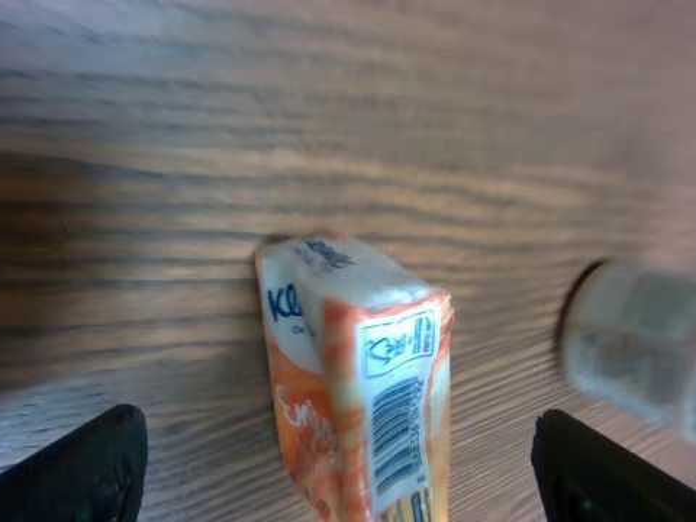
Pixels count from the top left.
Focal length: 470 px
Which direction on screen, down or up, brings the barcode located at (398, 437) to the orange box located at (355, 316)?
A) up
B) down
A

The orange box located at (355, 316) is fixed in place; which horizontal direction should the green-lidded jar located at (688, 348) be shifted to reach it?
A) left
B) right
A

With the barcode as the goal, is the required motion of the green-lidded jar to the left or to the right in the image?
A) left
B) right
A

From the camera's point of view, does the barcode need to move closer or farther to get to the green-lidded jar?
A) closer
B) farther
B

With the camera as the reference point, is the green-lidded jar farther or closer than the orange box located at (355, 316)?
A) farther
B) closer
A

